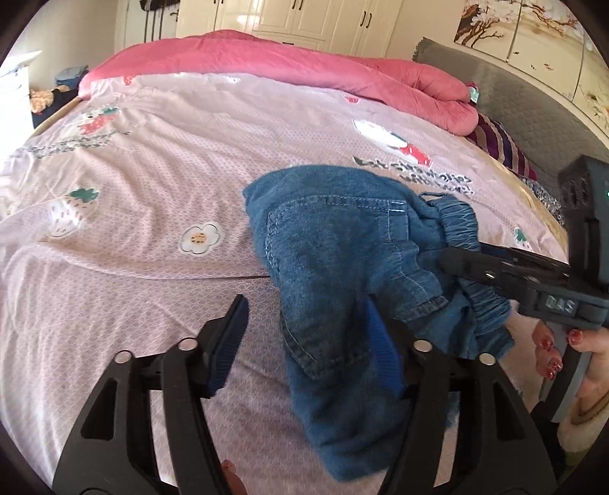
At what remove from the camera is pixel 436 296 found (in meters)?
0.112

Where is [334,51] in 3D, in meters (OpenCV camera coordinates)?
(0.341, -2.149, 1.973)

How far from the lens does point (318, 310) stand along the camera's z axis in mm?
107

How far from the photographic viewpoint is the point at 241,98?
372mm

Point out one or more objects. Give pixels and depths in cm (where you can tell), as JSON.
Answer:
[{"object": "pink duvet", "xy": [285, 64], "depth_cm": 48.5}, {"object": "striped pillow", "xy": [502, 144]}, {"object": "folded blue denim pants", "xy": [342, 266], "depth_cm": 12.3}, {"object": "pink bedsheet", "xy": [152, 190], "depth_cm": 18.5}]

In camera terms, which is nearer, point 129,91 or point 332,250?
point 332,250

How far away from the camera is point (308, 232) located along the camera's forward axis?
4.98 inches

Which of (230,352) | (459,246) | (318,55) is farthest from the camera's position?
(318,55)

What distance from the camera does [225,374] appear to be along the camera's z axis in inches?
2.96

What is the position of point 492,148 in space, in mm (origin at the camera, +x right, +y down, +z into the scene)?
(892, -448, 771)

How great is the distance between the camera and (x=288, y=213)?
0.441 ft

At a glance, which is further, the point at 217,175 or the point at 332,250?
the point at 217,175

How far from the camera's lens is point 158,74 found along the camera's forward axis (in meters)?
0.389

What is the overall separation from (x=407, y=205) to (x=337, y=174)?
5.4 cm

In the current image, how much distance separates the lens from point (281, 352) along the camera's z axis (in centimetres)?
12.4

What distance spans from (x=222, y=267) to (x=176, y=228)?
55mm

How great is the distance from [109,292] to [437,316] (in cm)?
20.5

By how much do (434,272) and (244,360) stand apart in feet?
0.415
